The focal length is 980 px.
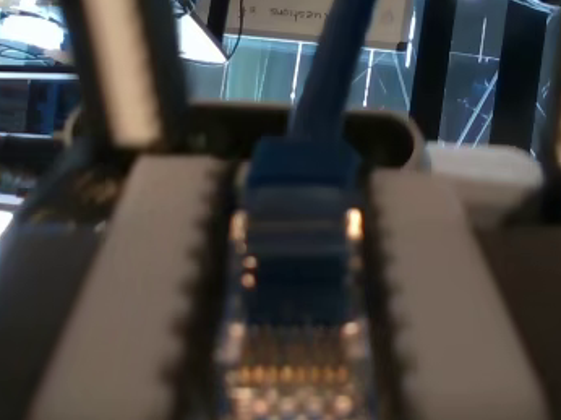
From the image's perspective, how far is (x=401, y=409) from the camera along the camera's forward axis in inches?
3.01

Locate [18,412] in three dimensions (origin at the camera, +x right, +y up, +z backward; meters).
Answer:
(-0.020, -0.015, -0.076)

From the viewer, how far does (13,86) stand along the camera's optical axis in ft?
7.09

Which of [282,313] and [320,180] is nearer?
[282,313]

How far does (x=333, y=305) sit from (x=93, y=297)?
0.078 feet

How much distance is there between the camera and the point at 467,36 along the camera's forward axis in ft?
9.06

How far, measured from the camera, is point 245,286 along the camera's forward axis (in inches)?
4.03

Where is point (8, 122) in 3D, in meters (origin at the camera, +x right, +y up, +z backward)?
(-0.589, 0.190, -2.166)

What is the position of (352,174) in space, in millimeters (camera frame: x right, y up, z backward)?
(9, 4, -122)

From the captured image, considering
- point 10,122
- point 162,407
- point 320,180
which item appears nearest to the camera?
point 162,407

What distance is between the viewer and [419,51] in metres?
2.58

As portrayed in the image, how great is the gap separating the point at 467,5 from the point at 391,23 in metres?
0.47

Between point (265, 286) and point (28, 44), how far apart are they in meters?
2.25

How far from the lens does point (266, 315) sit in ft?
0.32

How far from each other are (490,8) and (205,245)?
2.77 m

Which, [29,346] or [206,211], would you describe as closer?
[29,346]

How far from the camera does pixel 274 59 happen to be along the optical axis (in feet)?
8.23

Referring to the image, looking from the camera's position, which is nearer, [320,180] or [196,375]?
[196,375]

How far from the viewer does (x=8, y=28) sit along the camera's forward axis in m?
2.15

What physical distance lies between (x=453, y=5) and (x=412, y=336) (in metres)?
2.60

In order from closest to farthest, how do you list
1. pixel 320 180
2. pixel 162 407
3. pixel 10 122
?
pixel 162 407, pixel 320 180, pixel 10 122

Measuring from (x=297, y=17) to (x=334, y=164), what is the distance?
2313 millimetres

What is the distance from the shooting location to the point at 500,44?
2.72 m
